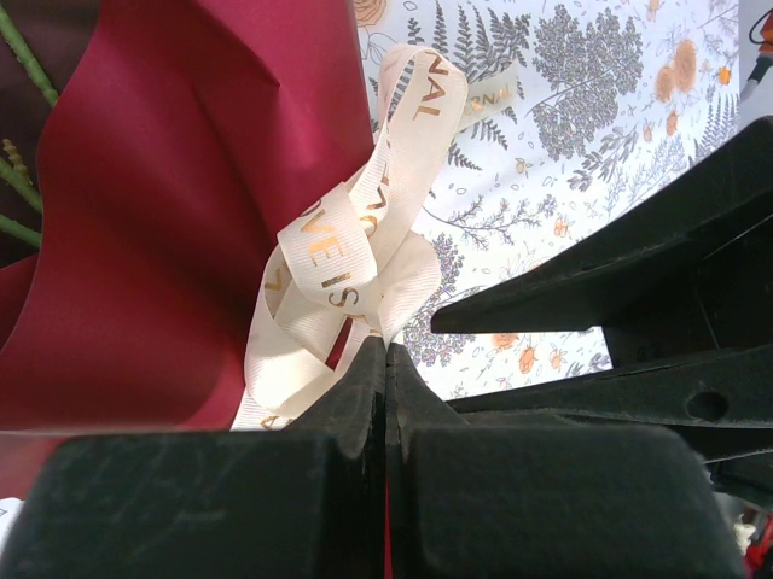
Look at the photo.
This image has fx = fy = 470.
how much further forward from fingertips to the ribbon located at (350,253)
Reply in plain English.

Looks like 1.5 centimeters.

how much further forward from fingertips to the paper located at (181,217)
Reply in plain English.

Looks like 5.7 centimeters.

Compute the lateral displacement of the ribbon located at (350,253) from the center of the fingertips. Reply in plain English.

1.0 centimeters left, approximately.

